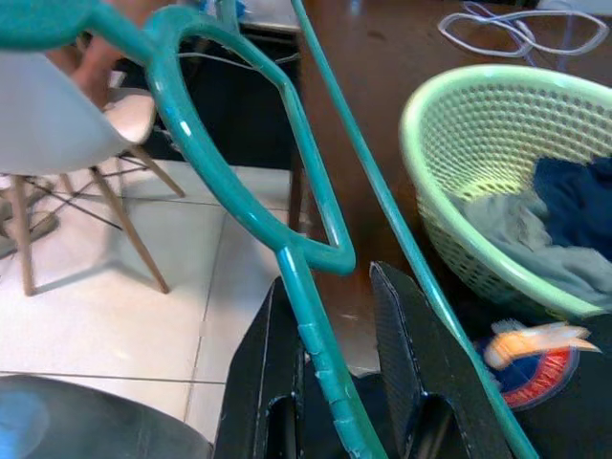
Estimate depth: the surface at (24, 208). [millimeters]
1039 millimeters
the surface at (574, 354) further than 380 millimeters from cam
No
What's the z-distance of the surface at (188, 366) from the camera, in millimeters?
967 millimeters
